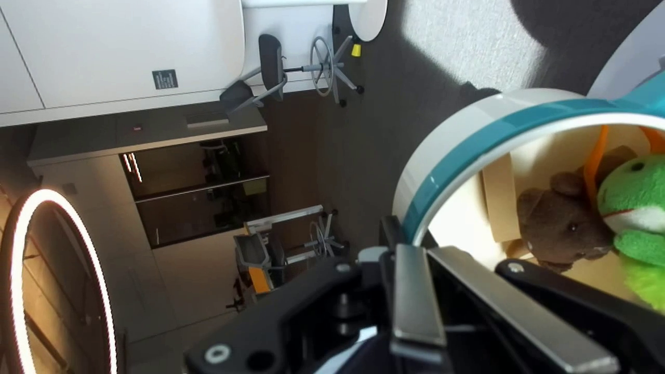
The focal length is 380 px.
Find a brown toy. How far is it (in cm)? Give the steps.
Position in the image: (567, 234)
Edge pixels: (544, 189), (579, 259)
Size in pixels = √((579 - 544)² + (259 - 189)²) = 78 px
True size ≈ 3.7 cm
Depth = focal length × true size / size in pixels = 380 × 3.7 / 78 = 18.0 cm
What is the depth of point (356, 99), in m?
3.58
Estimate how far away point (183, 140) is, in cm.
669.2
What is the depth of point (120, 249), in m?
6.96
